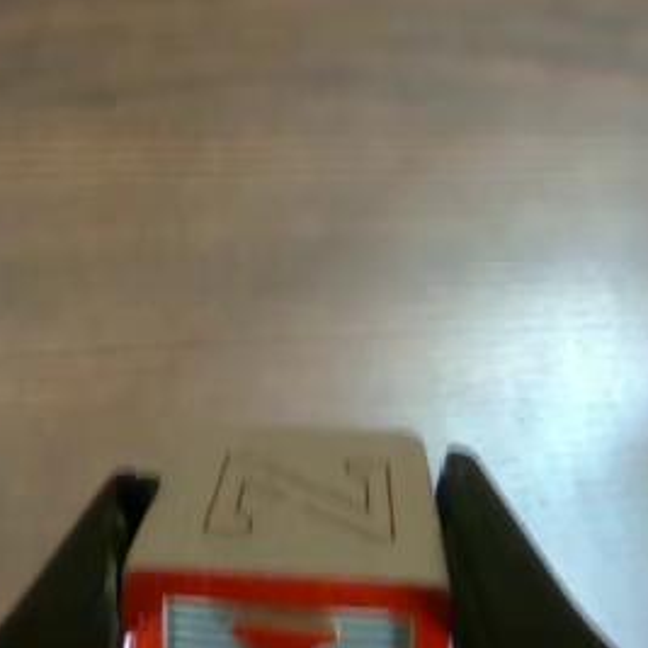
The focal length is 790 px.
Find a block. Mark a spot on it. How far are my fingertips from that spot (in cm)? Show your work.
Where the fingertips would meet: pixel (266, 513), depth ≈ 9.5 cm
Block: pixel (285, 576), depth ≈ 7.2 cm
Ahead = object depth - fingertip depth = 7.2 - 9.5 = -2.3 cm
Right of the fingertips ≈ 0.2 cm
Down from the fingertips ≈ -0.2 cm
Straight-line distance = √(ahead² + right² + down²) = √((-2.3)² + 0.2² + (-0.2)²) = 2.3 cm
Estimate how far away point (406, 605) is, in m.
0.072
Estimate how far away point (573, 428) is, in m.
0.231
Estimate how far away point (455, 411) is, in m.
0.222
